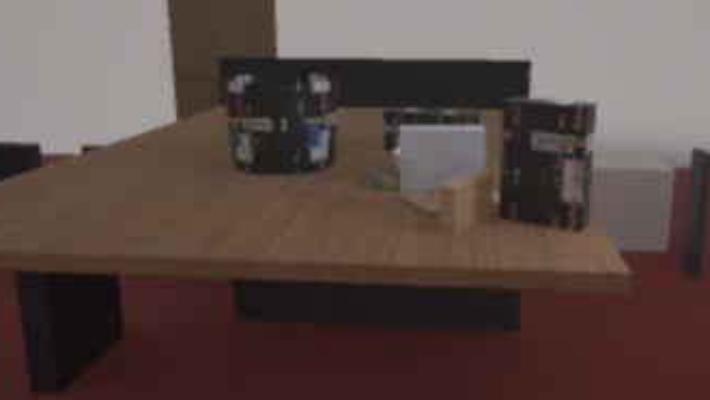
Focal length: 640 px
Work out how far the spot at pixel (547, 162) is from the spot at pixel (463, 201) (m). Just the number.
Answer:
0.145
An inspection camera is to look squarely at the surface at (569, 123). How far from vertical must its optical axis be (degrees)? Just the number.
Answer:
90
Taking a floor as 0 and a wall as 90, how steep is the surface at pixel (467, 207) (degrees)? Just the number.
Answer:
90
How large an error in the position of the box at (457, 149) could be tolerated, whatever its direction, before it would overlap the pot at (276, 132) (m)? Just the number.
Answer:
0.207
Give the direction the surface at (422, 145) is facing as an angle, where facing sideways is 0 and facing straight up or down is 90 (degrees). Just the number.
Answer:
0
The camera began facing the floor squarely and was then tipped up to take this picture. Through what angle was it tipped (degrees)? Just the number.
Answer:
74
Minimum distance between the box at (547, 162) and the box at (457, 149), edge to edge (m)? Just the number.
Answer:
0.149
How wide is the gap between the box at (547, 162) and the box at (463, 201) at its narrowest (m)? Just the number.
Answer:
0.018
